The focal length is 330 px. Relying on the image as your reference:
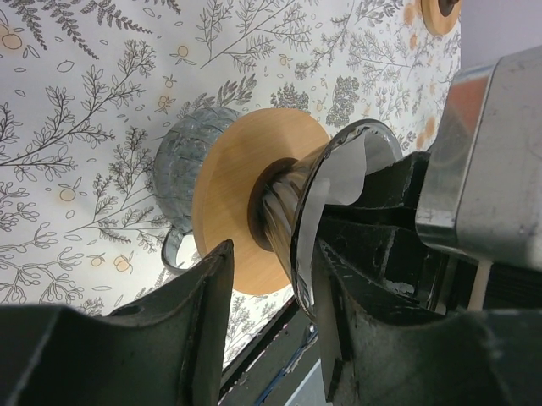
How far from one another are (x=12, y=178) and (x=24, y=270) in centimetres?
6.1

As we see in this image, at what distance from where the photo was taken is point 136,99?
0.239 m

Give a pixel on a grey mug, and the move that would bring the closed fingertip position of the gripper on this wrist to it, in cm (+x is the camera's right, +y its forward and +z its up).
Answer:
[182,165], offset (-7.0, 10.6, 4.9)

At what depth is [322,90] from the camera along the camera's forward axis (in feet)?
1.218

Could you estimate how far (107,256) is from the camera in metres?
0.250

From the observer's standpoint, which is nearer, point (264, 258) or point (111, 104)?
point (264, 258)

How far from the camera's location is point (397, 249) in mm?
111

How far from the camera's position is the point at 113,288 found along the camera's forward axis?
259mm

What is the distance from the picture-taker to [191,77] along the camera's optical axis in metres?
0.264

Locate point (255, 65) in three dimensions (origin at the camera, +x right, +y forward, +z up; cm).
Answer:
(-1.9, 30.2, 12.7)

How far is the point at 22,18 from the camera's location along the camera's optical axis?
0.187m

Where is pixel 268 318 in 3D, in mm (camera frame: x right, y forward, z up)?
(-9, 397, -137)

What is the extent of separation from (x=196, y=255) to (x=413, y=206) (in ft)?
0.758

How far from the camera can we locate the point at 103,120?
22.7cm

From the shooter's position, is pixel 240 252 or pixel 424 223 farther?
pixel 240 252

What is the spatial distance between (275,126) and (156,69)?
0.114 meters

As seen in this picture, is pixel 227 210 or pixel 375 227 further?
pixel 227 210

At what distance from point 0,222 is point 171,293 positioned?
18.2 centimetres

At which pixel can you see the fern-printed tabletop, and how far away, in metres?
[85,101], 0.217 metres
